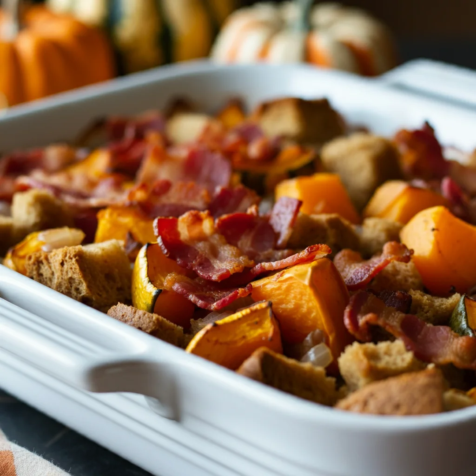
The additional distance from the camera to the diced onion piece seen at (60,238), beyond the golden brown crouton seen at (399,395), is 10.5 cm.
The distance between the lens and point (443,132) is 54.0 cm.
The camera sees the bacon piece seen at (199,245) at a depth of 38.8 cm.
In this image, the depth of the orange squash chunk seen at (307,301) is roughly 34.8 cm.
